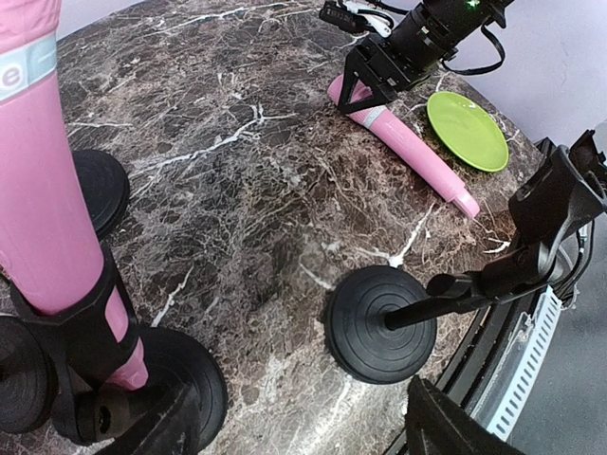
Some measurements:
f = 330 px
Q: What left-right and up-down translation of the end effector aligns it with the pink microphone at (377, 118), leaving depth alone? No need to be exact.
A: 9 centimeters right, 6 centimeters up
Q: What's the camera depth reading for the pink microphone at (377, 118)? No need to be exact.
A: 36 centimeters
